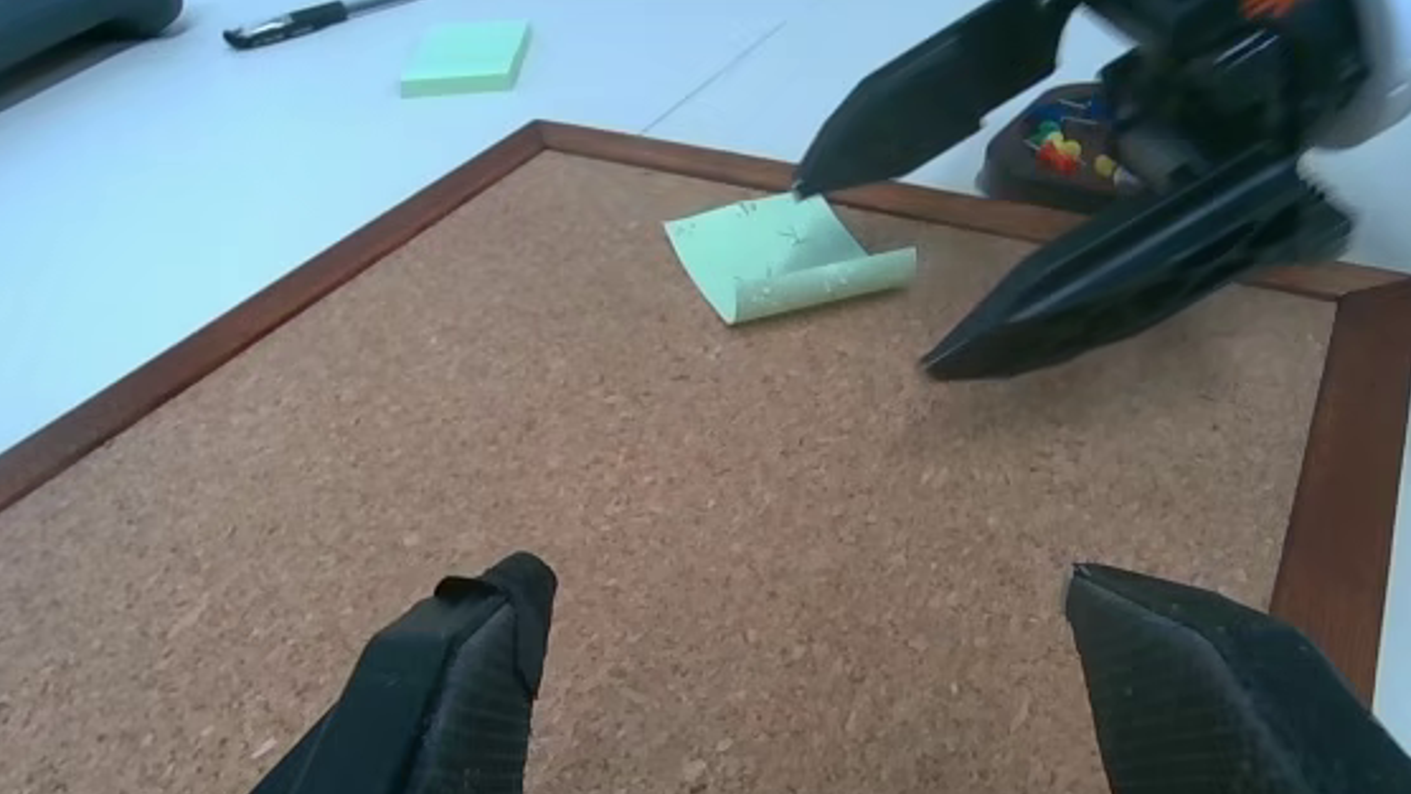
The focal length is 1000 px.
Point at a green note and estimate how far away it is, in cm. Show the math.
Location: (463, 59)
Opposite edges: (410, 61), (524, 55)
Apparent size = √((524 - 410)² + (61 - 55)²) = 114 px
Actual size ≈ 5.3 cm
Depth = focal length × actual size / apparent size = 1000 × 5.3 / 114 = 46.5 cm
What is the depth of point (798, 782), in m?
0.165
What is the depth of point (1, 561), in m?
0.218
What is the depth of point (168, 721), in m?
0.182
